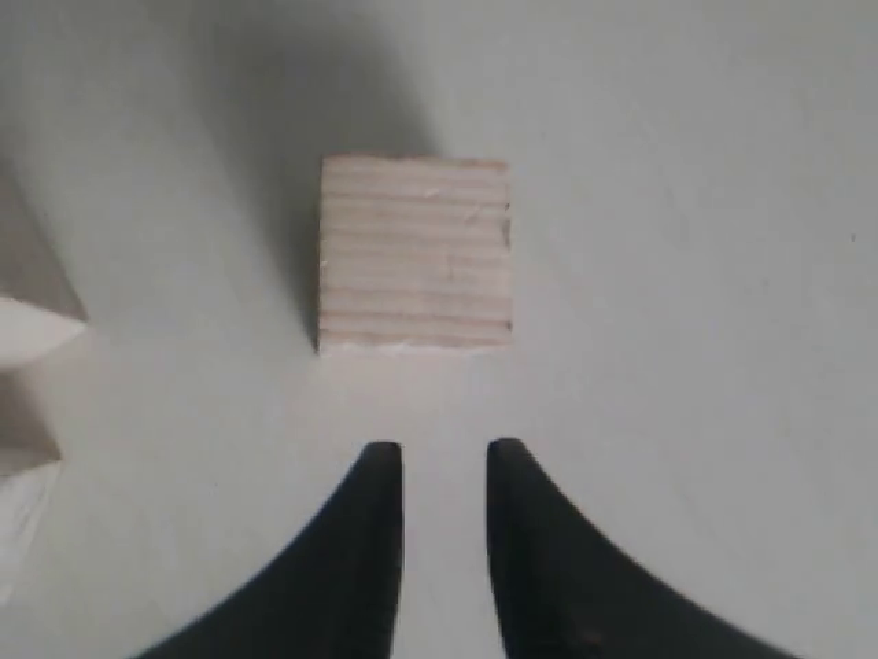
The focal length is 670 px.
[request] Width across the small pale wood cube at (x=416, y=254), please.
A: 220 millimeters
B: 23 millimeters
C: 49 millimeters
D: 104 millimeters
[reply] C
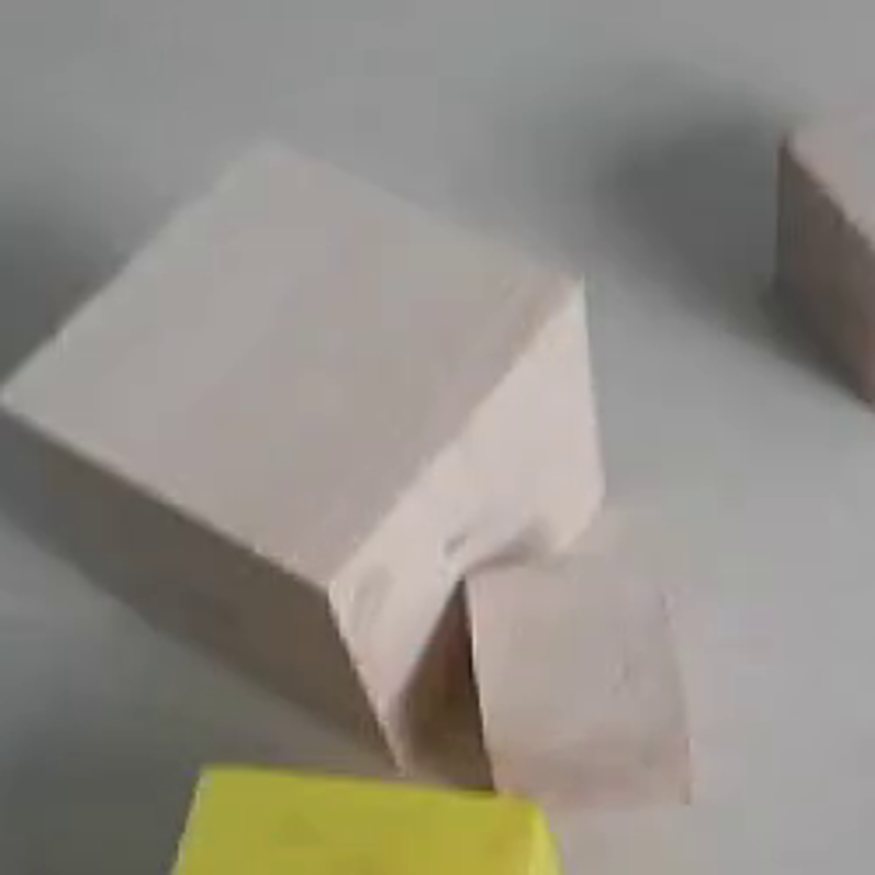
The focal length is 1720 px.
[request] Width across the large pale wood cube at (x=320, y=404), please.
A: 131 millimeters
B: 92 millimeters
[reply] B
